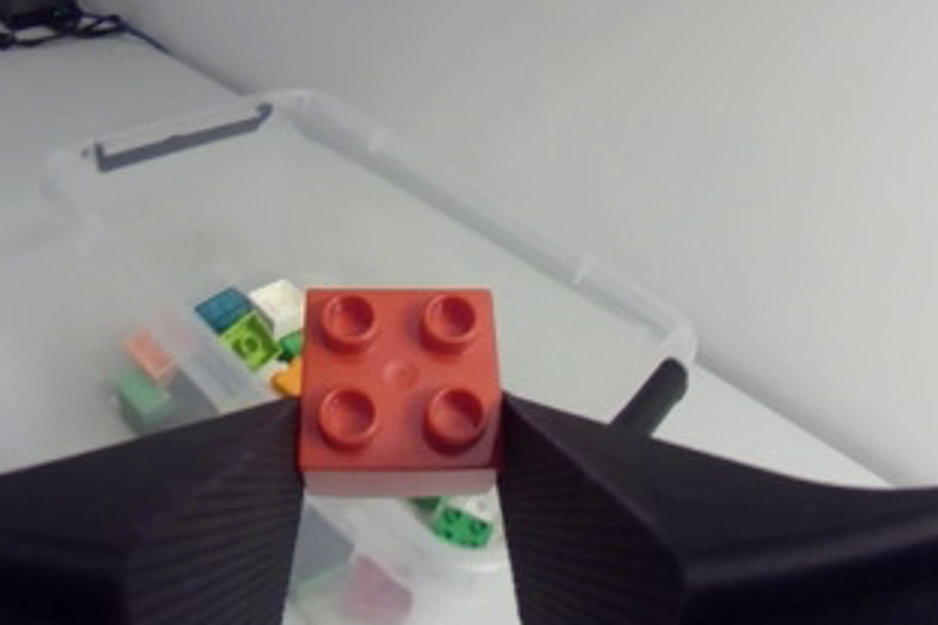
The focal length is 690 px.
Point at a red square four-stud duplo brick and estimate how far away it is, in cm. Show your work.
Pixel: (398, 389)
Opposite edges: (399, 289), (399, 497)
Size in the image = 497 - 289 = 208 px
Physical size ≈ 3.2 cm
Depth = focal length * physical size / size in the image = 690 * 3.2 / 208 = 10.6 cm
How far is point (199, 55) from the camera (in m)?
0.841
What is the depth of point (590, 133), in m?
0.574
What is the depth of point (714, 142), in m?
0.512
